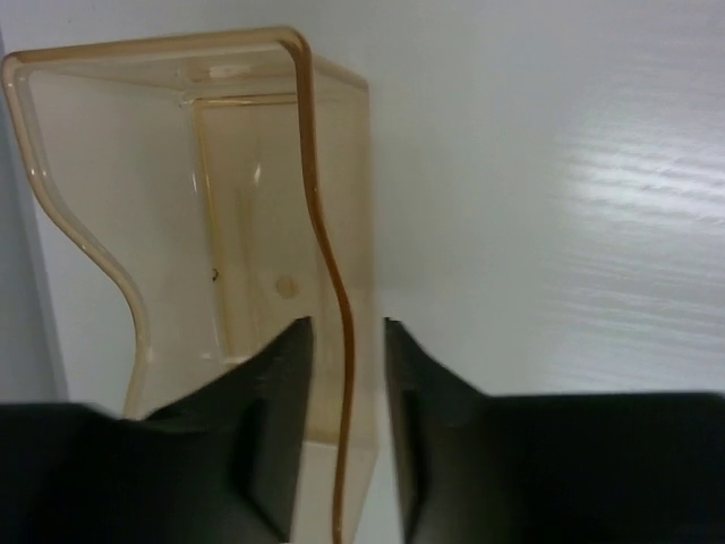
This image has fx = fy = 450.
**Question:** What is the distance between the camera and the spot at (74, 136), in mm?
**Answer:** 179 mm or so.

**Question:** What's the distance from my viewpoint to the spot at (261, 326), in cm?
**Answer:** Close to 19.4 cm.

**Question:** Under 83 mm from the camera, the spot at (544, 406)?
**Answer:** Yes.

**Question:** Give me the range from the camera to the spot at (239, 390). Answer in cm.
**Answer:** The camera is 8.5 cm from the spot at (239, 390).

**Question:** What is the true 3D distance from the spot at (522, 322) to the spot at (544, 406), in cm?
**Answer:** I get 12.8 cm.

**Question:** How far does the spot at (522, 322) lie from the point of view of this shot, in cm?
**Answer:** About 15.5 cm.

